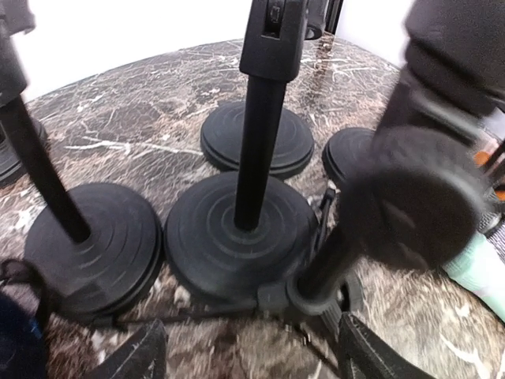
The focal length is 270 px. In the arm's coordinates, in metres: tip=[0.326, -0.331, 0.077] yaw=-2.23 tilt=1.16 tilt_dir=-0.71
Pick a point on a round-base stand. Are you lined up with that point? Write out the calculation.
Round-base stand: at (222, 129)
Spot straight below the gripper: (240, 356)
Gap right in the image ~ -0.020 m
Gap up in the image ~ 0.189 m
Image right, in the arm's axes = (cos(yaw), sin(yaw)) = (cos(-2.23), sin(-2.23)) = (-0.612, -0.790)
Image up, in the arm's axes = (-sin(yaw), cos(yaw)) = (0.790, -0.612)
Move = gap right * image right + gap up * image up = -0.020 * (-0.612, -0.790) + 0.189 * (0.790, -0.612) = (0.162, -0.100) m
Target = tip + move = (0.326, -0.331) + (0.162, -0.100) = (0.488, -0.431) m
Length of the move = sqrt(0.162**2 + (-0.100)**2) = 0.190 m
Lined up (within 0.02 m)? 0.190 >= 0.02, so no
